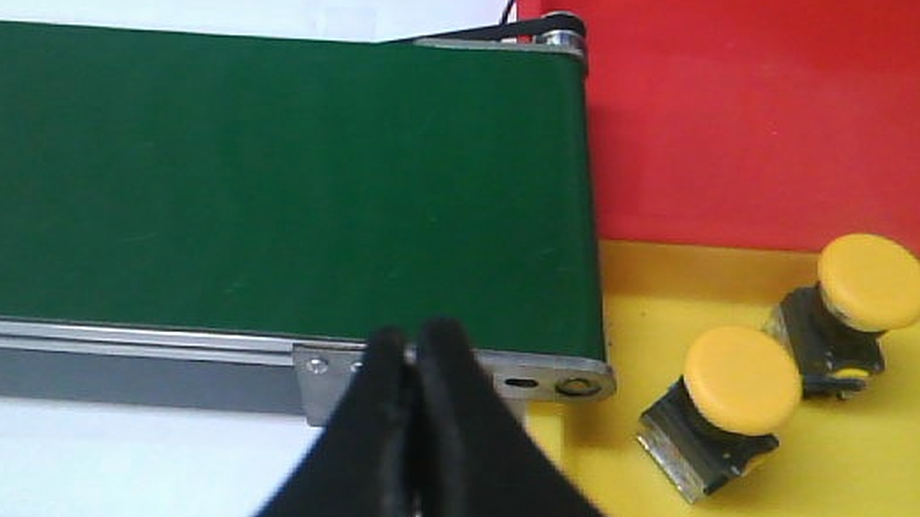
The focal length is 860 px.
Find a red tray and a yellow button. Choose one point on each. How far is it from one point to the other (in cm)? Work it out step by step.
Red tray: pixel (783, 36), depth ~ 50.1 cm
Yellow button: pixel (739, 374), depth ~ 29.2 cm
Difference in the image plane ~ 17.6 cm
Depth difference = 50.1 - 29.2 = 20.9 cm
Distance = sqrt(difference in the image plane**2 + depth difference**2) = sqrt(17.6**2 + 20.9**2) = 27.3 cm
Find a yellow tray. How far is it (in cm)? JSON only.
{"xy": [860, 510], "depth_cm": 33.7}
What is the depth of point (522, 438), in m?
0.084
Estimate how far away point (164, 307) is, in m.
0.317
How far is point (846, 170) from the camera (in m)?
0.441
